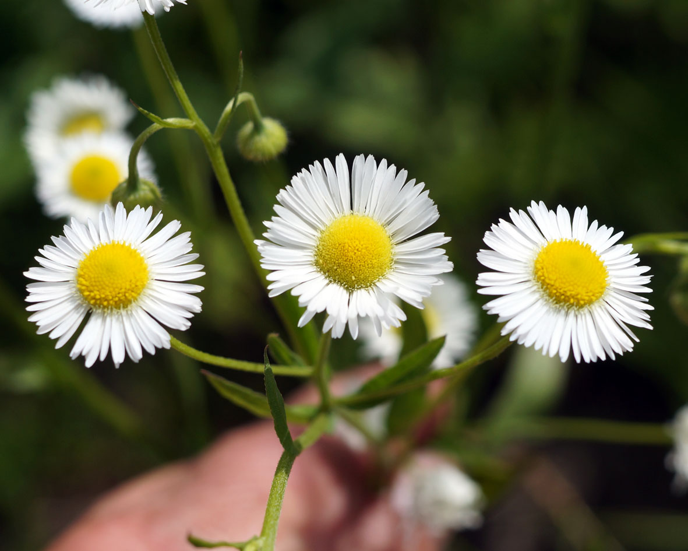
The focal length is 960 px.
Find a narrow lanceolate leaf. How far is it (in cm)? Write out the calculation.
Position in the image: (257, 400)
Edge pixels: (201, 371), (310, 419)
Span in the image = √((310 − 201)² + (419 − 371)²) = 119 px
Physical span ≈ 1.1 cm
Depth = focal length × physical span / span in the image = 960 × 1.1 / 119 = 8.9 cm
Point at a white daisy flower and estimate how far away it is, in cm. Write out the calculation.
Position in the image: (353, 243)
Edge pixels: (263, 234), (451, 262)
Span in the image = √((451 − 263)² + (262 − 234)²) = 190 px
Physical span ≈ 1.7 cm
Depth = focal length × physical span / span in the image = 960 × 1.7 / 190 = 8.6 cm
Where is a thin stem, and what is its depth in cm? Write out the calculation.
Position in the image: (231, 197)
Edge pixels: (143, 15), (311, 360)
Span in the image = √((311 − 143)² + (360 − 15)²) = 384 px
Physical span ≈ 3.6 cm
Depth = focal length × physical span / span in the image = 960 × 3.6 / 384 = 9.0 cm
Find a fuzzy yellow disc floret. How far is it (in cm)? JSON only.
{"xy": [354, 252], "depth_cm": 8.8}
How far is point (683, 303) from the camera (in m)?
0.101
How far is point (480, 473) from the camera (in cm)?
13.2
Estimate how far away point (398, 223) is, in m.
0.088
